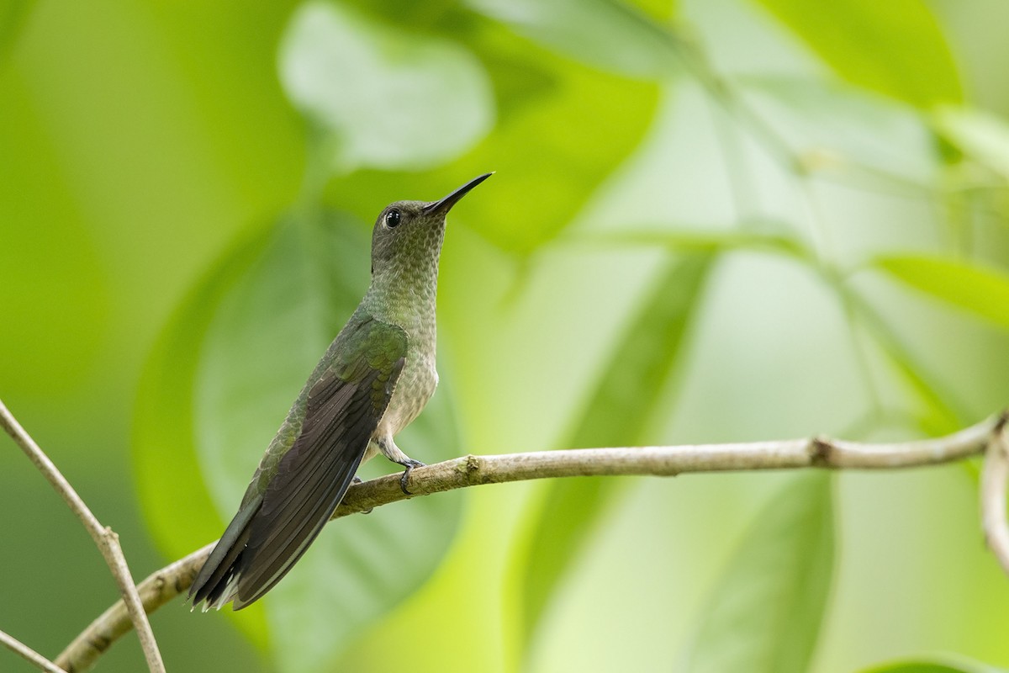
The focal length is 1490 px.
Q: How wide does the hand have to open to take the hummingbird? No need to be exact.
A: 3 cm
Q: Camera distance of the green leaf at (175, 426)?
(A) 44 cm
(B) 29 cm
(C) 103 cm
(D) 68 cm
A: A
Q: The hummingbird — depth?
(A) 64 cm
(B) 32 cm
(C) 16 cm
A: B
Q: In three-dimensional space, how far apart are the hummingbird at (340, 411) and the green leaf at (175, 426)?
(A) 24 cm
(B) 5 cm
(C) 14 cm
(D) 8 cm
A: C
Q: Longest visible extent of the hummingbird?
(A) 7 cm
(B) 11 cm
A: B
